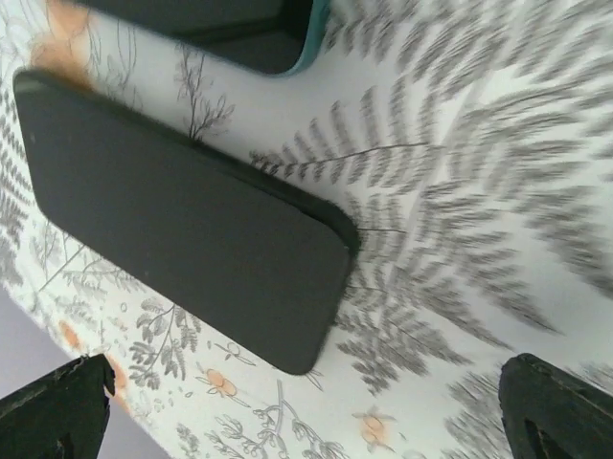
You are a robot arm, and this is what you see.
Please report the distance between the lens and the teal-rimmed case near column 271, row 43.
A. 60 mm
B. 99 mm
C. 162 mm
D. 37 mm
B
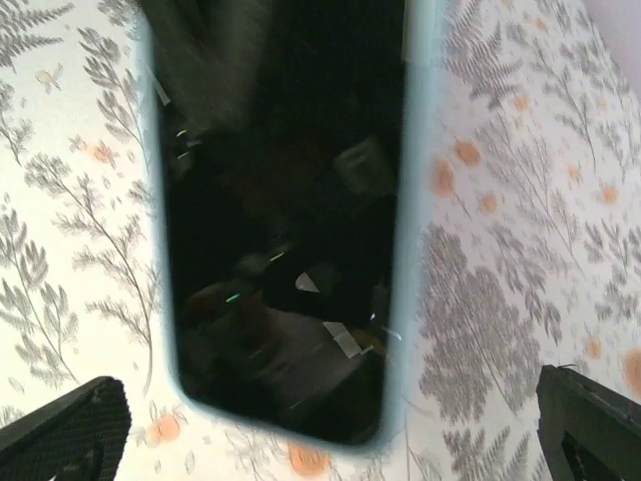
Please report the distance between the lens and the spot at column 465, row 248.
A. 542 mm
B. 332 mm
B
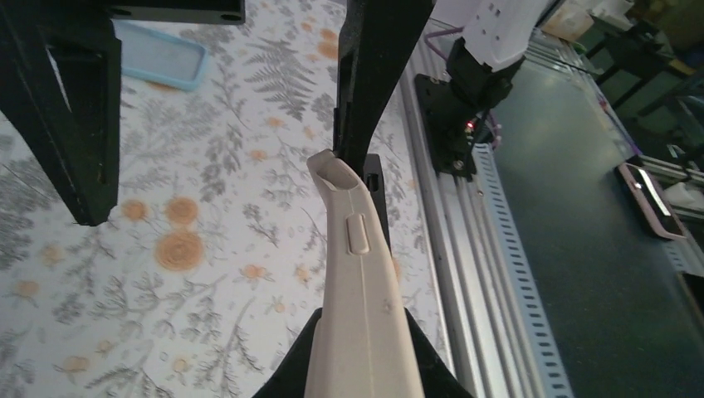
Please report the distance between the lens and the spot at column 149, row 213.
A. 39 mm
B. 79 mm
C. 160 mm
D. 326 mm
D
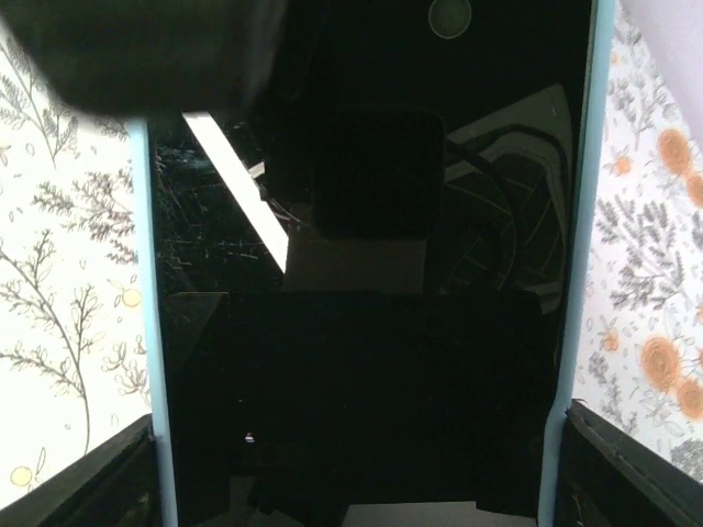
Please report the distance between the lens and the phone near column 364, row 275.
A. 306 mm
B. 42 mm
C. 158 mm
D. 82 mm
D
